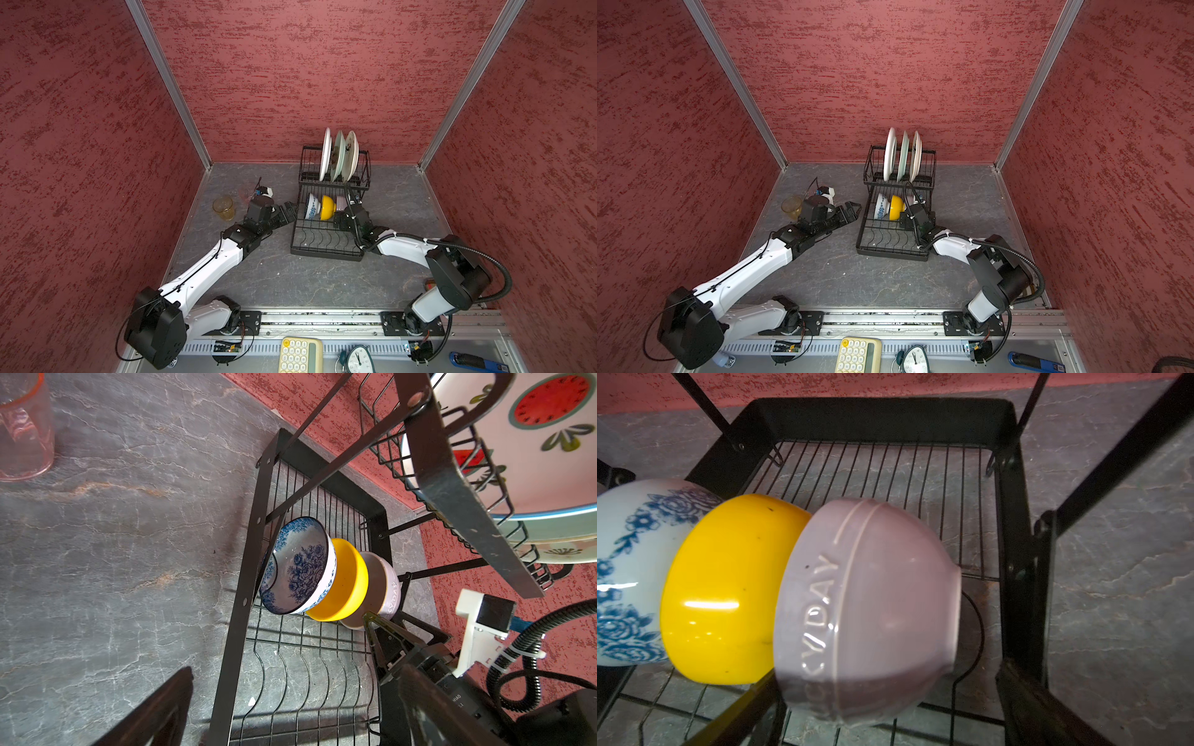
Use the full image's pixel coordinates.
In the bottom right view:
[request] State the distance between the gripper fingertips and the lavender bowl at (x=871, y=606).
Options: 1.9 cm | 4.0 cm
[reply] 4.0 cm
